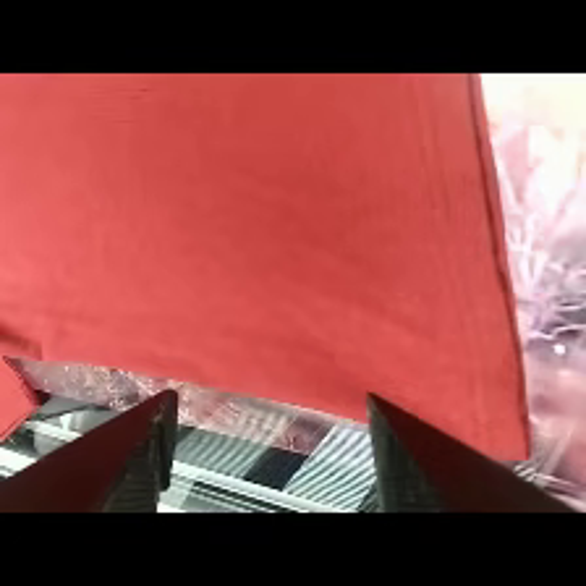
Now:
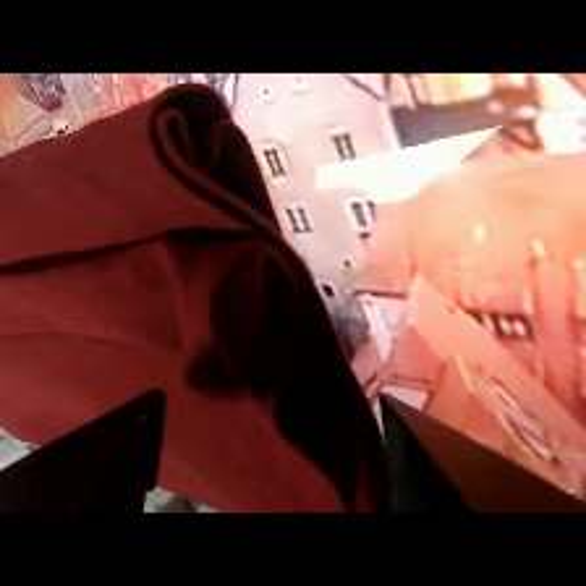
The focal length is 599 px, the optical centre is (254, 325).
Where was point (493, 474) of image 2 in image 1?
on the gripper
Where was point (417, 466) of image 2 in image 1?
on the gripper
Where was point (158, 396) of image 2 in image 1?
on the gripper
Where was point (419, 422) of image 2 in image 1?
on the gripper
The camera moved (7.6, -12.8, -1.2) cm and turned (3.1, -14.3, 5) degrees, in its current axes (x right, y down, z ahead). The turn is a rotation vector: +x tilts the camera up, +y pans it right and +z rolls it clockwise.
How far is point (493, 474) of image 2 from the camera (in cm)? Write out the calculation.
In image 1: it moves with the camera, so can't triangulate
Depth ~ 11.4 cm
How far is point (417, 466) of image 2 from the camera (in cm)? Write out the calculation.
In image 1: it moves with the camera, so can't triangulate
Depth ~ 13.5 cm
